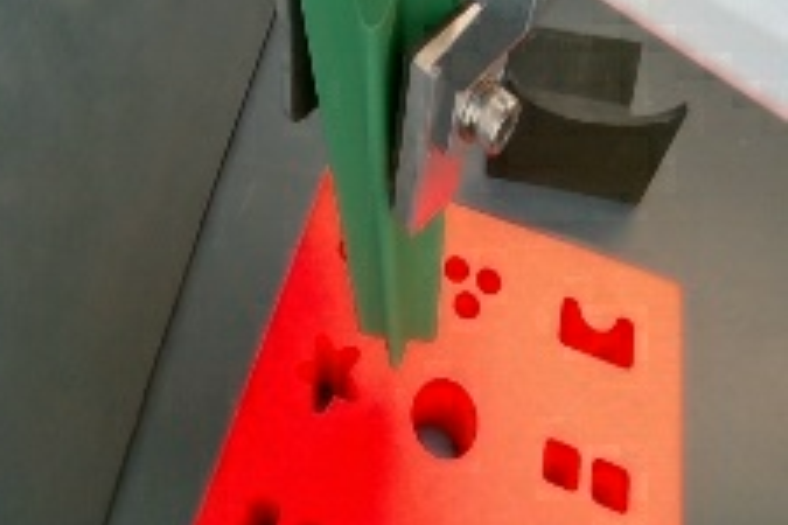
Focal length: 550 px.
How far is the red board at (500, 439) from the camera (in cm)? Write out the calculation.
Actual size ~ 24.2 cm
Edge pixels: (229, 439), (681, 439)
Apparent size = 681 - 229 = 452 px
Depth = focal length * actual size / apparent size = 550 * 24.2 / 452 = 29.4 cm
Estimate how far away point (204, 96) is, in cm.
43.8
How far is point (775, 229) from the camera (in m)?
0.41
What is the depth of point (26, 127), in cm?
32.8
